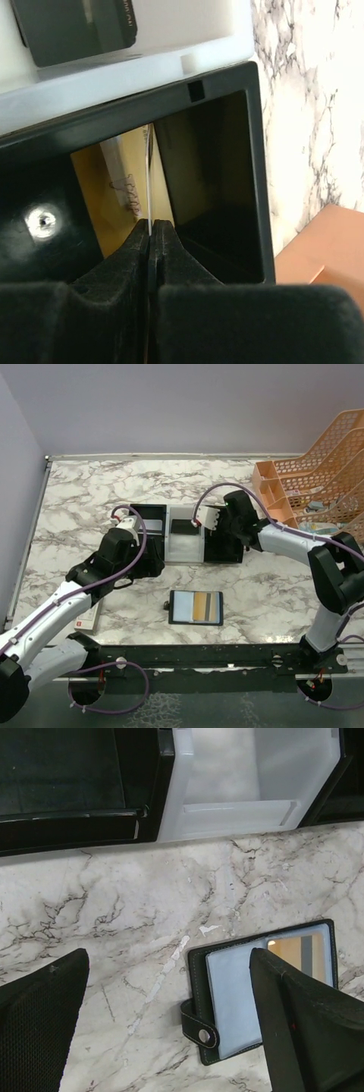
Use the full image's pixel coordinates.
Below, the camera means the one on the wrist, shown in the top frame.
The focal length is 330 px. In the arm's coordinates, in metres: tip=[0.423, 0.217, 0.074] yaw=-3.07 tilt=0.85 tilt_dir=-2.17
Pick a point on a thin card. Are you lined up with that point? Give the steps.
Thin card: at (149, 174)
Spot straight below the gripper: (102, 197)
Gap right in the picture ≈ 0.032 m
Gap up in the picture ≈ 0.010 m
Picture right, in the arm's axes = (cos(yaw), sin(yaw)) = (cos(-3.07), sin(-3.07)) = (-0.997, -0.072)
Picture up, in the arm's axes = (-sin(yaw), cos(yaw)) = (0.072, -0.997)
Move = gap right * picture right + gap up * picture up = 0.032 * (-0.997, -0.072) + 0.010 * (0.072, -0.997) = (-0.031, -0.012) m
Target = tip + move = (0.423, 0.217) + (-0.031, -0.012) = (0.392, 0.205) m
Distance to move = sqrt((-0.031)^2 + (-0.012)^2) = 0.033 m
Lined up (within 0.02 m)? 0.033 >= 0.02, so no
